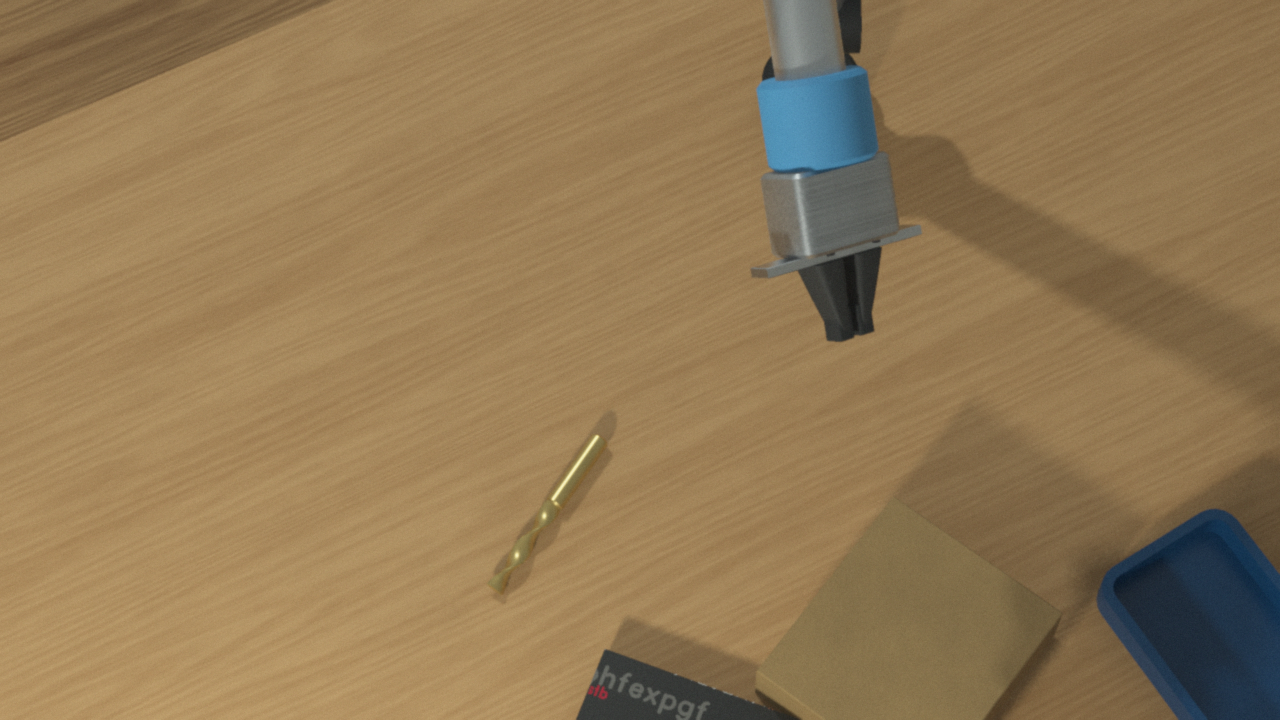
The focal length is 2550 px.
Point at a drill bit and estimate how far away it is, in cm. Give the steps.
Pixel: (551, 508)
Edges: (494, 589), (601, 437)
Apparent size = sqrt((601 - 494)**2 + (589 - 437)**2) = 186 px
True size ~ 12.3 cm
Depth = focal length * true size / apparent size = 2550 * 12.3 / 186 = 168.6 cm
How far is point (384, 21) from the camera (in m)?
1.82
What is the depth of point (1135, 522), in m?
1.65
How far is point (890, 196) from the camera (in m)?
1.43
